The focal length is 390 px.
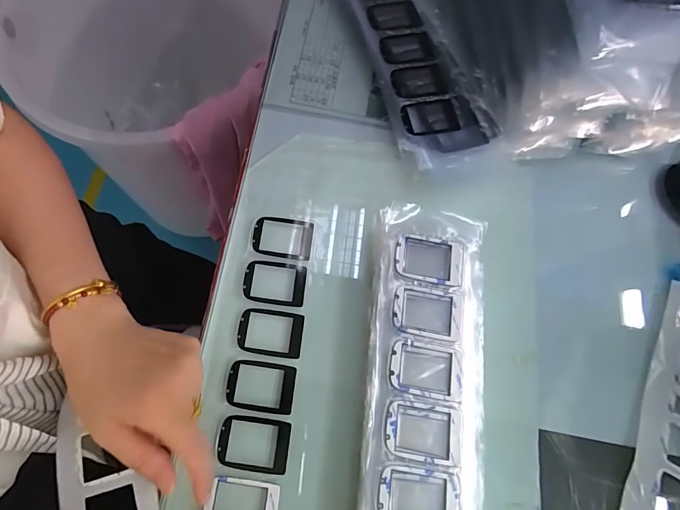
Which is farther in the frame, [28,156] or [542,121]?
[542,121]

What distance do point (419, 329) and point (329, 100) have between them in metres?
0.242

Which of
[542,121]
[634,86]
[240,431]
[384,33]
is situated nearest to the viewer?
[240,431]

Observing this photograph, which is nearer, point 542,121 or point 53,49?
point 542,121

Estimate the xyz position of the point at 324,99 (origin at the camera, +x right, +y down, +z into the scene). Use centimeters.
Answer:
(-1.8, -15.6, 39.3)

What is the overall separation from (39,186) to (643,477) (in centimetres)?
52.0

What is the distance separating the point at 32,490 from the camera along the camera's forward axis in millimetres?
387

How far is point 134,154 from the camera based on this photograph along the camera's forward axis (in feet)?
1.934

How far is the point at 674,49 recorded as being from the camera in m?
0.322

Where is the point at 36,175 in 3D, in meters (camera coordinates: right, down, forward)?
(-0.248, -0.065, 0.293)

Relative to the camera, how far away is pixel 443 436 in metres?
0.273

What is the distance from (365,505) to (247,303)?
162 mm

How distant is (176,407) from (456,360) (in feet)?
0.629

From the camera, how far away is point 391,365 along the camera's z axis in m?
0.281

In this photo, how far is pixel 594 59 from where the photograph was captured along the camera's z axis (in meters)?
0.314

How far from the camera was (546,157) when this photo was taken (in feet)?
1.346

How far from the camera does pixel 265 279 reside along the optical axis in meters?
0.323

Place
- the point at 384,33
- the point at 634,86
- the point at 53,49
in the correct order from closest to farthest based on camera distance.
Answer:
1. the point at 634,86
2. the point at 384,33
3. the point at 53,49

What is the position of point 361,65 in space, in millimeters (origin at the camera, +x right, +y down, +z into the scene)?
(20, -195, 408)

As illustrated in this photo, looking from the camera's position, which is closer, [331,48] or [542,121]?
[542,121]

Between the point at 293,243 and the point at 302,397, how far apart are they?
0.125m

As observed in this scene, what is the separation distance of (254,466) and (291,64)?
1.199 feet

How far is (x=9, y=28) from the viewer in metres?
0.604
